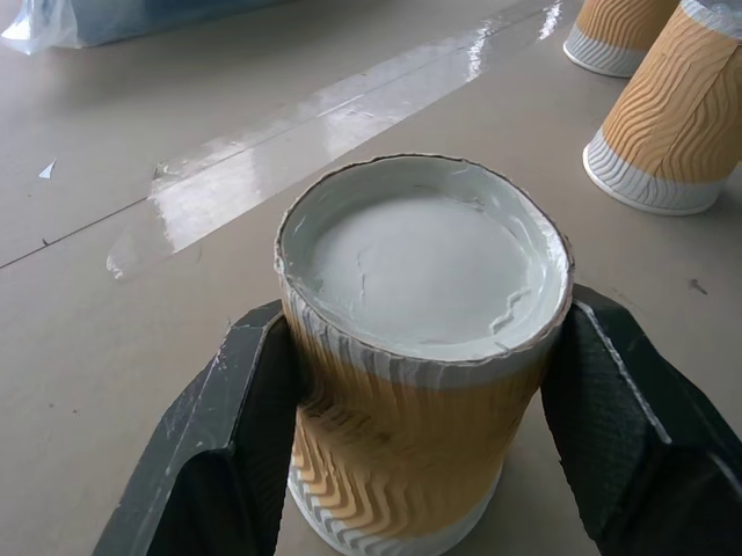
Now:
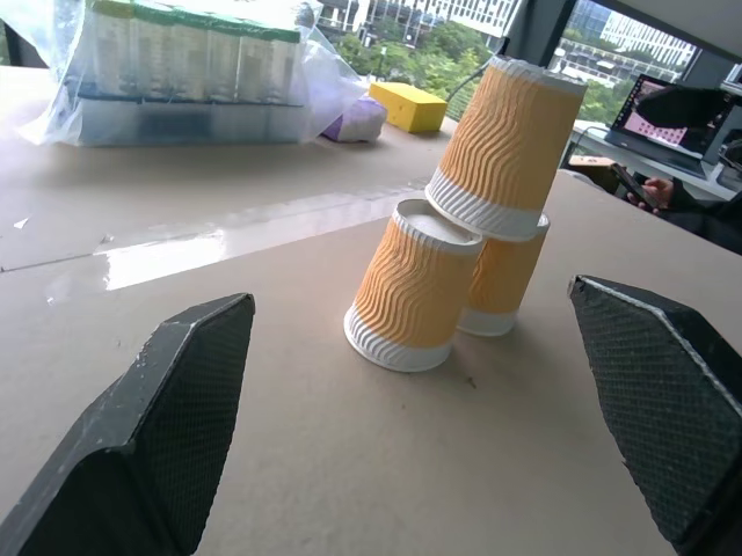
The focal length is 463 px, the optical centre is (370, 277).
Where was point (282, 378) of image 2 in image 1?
hidden
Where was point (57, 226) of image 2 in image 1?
[91, 166]
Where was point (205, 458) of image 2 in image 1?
on the gripper
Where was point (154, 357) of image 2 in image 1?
on the gripper
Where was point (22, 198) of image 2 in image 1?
[36, 135]
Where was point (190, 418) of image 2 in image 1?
on the gripper
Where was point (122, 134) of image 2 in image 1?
[128, 20]
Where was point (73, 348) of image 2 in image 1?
[171, 343]
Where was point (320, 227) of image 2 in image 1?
[414, 99]
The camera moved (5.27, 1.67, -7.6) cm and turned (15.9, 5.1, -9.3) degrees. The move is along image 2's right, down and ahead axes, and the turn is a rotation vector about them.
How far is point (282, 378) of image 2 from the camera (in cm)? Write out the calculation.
Same point in image 1: hidden, so can't triangulate
Depth ~ 23.0 cm
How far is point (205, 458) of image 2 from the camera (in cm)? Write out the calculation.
Same point in image 1: it moves with the camera, so can't triangulate
Depth ~ 7.2 cm
